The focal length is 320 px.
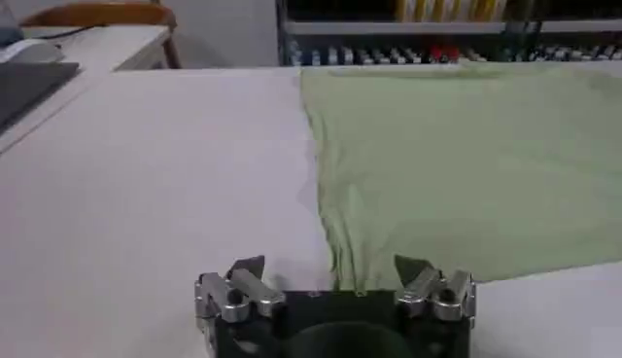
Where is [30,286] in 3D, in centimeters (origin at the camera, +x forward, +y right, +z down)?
(22.7, -20.1, 7.4)

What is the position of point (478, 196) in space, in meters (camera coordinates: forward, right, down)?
(0.312, 0.163, 0.014)

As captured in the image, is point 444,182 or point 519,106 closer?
point 444,182

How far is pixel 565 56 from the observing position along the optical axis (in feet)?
4.639

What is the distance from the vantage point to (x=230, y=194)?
1.026 ft

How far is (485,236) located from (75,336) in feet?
1.010

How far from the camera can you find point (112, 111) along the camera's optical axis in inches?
17.95

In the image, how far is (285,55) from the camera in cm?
120.0

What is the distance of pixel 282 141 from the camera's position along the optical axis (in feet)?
1.293

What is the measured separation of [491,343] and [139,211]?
0.294 meters

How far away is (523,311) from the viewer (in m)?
0.216

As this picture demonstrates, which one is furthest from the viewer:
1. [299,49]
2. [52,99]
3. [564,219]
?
[299,49]

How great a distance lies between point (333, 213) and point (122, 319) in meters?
0.176

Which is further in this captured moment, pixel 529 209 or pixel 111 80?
pixel 111 80

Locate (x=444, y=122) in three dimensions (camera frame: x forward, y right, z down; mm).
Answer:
(439, 182, -84)

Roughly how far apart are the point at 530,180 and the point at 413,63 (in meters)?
1.157

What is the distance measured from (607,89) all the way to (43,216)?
0.805m

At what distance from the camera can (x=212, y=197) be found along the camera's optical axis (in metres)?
0.307

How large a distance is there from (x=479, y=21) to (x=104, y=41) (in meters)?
1.329

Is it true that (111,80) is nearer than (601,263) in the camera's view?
No

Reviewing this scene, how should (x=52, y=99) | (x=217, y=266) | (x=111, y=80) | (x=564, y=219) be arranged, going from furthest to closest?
(x=111, y=80) > (x=52, y=99) > (x=564, y=219) > (x=217, y=266)

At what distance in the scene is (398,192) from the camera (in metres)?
0.316

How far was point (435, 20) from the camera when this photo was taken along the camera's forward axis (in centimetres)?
127.4
